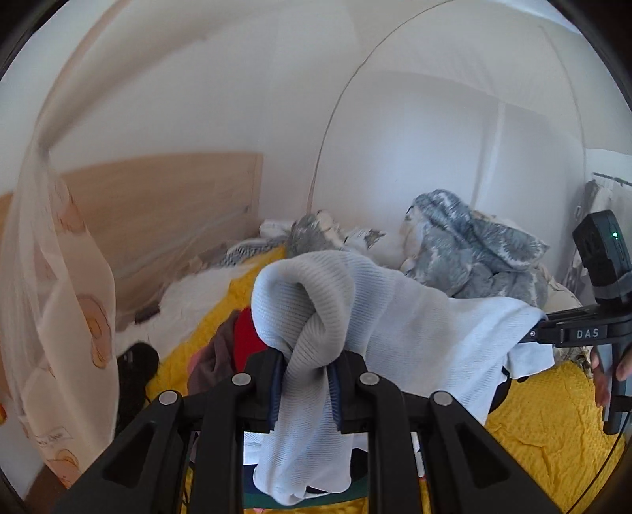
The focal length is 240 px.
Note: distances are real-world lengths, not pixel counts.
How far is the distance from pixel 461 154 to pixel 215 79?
104.8 centimetres

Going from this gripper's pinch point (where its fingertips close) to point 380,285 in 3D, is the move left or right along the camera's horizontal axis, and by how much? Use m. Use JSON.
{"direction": "right", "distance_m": 0.036}

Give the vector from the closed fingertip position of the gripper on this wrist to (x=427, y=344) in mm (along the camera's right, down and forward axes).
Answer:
(84, 16, 18)

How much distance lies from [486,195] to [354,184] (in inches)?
27.04

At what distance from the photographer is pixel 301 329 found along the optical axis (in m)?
0.103

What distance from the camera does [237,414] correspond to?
6.7cm

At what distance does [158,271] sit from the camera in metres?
0.738

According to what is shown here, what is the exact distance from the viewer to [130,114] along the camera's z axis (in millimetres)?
434

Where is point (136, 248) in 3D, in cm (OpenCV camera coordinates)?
(-53.6, -7.3, 61.8)

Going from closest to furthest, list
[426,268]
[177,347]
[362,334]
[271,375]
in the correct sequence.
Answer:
[271,375]
[362,334]
[426,268]
[177,347]

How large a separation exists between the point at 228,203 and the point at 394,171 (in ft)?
2.407

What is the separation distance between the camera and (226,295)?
0.725 meters

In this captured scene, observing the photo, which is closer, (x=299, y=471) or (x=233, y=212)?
(x=299, y=471)

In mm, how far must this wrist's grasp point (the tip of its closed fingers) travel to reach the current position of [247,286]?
660

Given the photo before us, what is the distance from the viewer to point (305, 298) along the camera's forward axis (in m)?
0.102

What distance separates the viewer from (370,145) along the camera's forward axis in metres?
0.922

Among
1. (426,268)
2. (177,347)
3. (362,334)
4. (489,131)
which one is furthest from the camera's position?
(489,131)

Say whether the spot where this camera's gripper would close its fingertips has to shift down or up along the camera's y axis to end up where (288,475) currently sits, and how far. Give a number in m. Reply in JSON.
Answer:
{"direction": "down", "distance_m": 0.078}

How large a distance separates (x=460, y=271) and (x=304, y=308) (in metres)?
0.448

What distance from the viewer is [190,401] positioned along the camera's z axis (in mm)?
72

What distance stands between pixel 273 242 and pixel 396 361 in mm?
1019

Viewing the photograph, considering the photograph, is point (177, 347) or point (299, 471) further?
point (177, 347)

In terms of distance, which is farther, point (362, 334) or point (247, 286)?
point (247, 286)

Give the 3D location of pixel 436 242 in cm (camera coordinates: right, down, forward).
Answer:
(27.0, -6.2, 45.5)

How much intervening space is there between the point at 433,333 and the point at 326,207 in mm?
1011

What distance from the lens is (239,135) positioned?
0.902 m

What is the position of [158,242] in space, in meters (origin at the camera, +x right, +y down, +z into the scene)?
(-0.502, -0.099, 0.700)
